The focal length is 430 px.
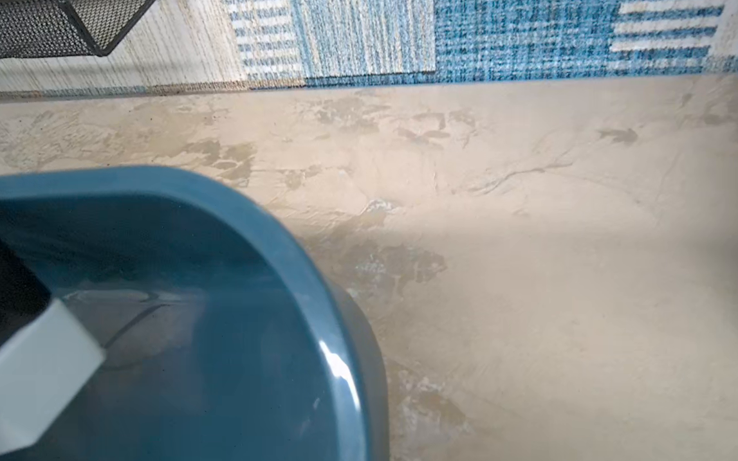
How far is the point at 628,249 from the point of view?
0.762 ft

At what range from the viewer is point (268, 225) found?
3.10 inches

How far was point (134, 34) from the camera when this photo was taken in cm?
46.5

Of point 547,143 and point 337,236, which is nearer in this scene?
point 337,236

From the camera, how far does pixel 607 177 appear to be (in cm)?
27.1

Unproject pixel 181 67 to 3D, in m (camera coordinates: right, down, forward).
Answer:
(-0.204, -0.163, 0.478)

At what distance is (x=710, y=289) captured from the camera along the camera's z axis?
209 mm

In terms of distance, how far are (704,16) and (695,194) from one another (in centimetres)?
17.5

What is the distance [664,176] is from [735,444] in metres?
0.151

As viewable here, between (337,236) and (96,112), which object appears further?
(96,112)

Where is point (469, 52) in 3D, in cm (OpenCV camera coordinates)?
(8.8, -14.5, 39.8)

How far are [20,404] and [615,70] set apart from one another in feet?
1.427

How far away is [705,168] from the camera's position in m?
0.264

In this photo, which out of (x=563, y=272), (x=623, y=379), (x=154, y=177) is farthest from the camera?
(x=563, y=272)

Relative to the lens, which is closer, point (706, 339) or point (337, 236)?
point (706, 339)

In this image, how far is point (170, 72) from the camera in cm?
48.4

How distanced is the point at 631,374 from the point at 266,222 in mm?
181

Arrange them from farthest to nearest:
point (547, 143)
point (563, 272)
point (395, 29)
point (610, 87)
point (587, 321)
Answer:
point (395, 29), point (610, 87), point (547, 143), point (563, 272), point (587, 321)

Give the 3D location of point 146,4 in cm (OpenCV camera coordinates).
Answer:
(-19.3, -18.0, 38.3)

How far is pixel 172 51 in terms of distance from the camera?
468 millimetres

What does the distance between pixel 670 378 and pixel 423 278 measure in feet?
0.389

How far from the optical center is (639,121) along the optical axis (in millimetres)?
304

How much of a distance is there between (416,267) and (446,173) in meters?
0.081
